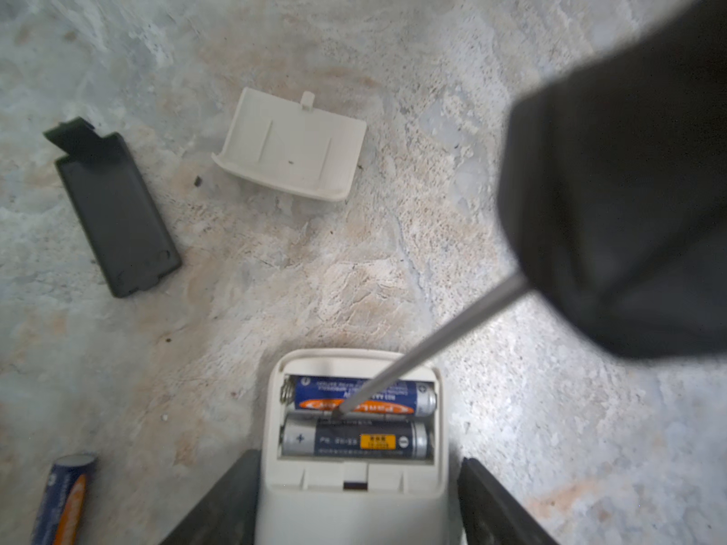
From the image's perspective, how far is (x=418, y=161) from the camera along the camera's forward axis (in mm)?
123

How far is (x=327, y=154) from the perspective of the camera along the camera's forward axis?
0.390 feet

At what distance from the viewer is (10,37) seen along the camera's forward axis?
0.123 metres

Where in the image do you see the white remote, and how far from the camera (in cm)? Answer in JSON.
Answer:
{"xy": [346, 479], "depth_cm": 8.0}

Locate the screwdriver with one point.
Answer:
(437, 340)

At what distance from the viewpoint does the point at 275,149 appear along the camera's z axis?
11.8cm

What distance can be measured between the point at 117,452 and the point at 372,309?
0.303ft

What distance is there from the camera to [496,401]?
0.345 feet

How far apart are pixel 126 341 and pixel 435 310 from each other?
0.106 meters

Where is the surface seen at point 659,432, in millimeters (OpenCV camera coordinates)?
(106, 54, 107)

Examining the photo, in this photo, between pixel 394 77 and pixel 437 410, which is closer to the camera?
pixel 437 410

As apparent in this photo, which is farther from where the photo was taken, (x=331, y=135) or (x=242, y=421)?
(x=331, y=135)

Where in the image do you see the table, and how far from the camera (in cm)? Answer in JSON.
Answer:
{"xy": [602, 425], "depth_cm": 10.6}

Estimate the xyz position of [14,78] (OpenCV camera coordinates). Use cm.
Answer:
(-13.2, -6.9, 11.9)

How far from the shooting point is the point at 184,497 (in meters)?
0.093

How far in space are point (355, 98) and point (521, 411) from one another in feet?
0.419

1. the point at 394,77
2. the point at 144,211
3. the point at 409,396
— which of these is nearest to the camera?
the point at 409,396

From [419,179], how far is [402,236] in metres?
0.023

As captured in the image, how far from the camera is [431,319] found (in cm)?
10.9

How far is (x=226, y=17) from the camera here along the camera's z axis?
131mm
